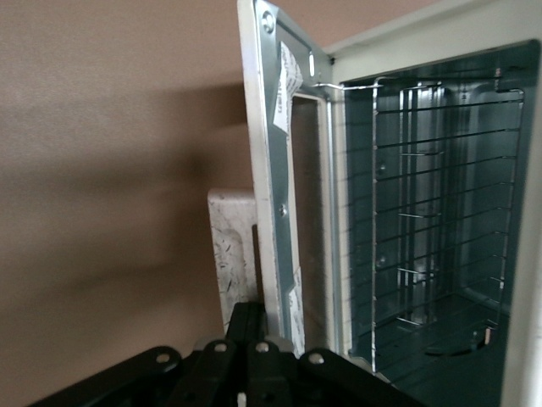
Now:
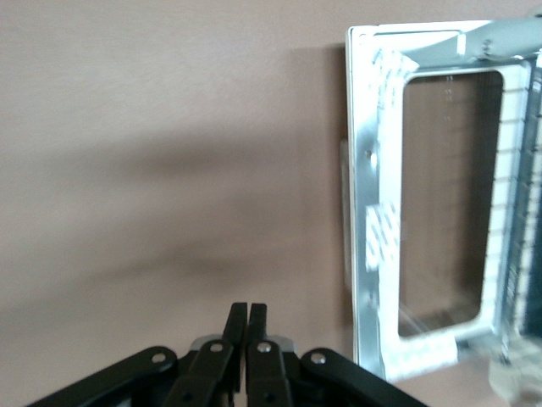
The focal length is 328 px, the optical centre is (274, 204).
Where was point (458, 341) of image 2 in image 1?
hidden
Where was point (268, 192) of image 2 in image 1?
[50, 233]
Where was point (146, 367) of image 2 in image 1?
on the gripper
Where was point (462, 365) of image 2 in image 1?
hidden
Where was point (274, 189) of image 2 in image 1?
[58, 230]
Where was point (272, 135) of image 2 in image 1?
[48, 171]
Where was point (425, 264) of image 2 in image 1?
hidden
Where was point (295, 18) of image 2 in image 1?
[64, 44]
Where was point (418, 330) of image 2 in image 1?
hidden
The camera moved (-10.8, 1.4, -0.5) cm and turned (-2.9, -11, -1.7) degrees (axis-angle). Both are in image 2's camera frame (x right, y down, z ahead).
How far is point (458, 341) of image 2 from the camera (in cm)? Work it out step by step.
Same point in image 1: hidden, so can't triangulate
Depth ~ 30.2 cm
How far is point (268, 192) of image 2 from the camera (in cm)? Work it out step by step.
Same point in image 1: (50, 233)
Lens distortion: small
With the camera's turn undone = (50, 233) rotated by (2.9, 11, 1.7) degrees = (133, 209)
Shift in x = 133 - 268 = -135 px
Pixels from centre = 133 - 274 = -141 px
Depth = (focal length * move right - pixels from centre * move ahead) / shift = (328 * (-10.8) - (-141) * (-0.5)) / (-135) = (-3542.4 - 70.5) / (-135) = -3612.9 / (-135) = 26.8 cm
